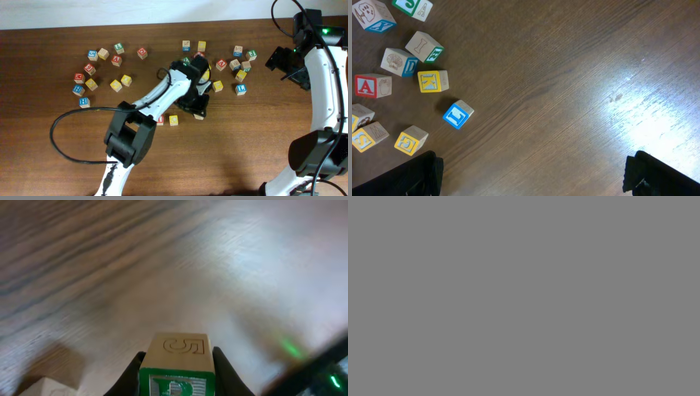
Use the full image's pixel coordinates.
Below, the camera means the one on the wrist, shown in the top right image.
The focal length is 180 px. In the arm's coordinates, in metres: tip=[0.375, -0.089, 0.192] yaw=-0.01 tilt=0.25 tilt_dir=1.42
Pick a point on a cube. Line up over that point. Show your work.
Cube: at (371, 86)
Going straight down, the gripper lands at: (521, 96)
Error right in the picture ~ -0.217 m
Error up in the picture ~ 0.021 m
Picture right, in the arm's axes = (cos(yaw), sin(yaw)) = (cos(-0.01), sin(-0.01)) = (1.000, -0.010)
Picture up, in the arm's axes = (-sin(yaw), cos(yaw)) = (0.010, 1.000)
Move = error right * picture right + error up * picture up = -0.217 * (1.000, -0.010) + 0.021 * (0.010, 1.000) = (-0.217, 0.023) m
Target = tip + move = (0.375, -0.089) + (-0.217, 0.023) = (0.158, -0.066) m
Length of the move = sqrt((-0.217)**2 + 0.023**2) = 0.218 m
Lined up before moving (within 0.02 m)? 0.218 >= 0.02, so no
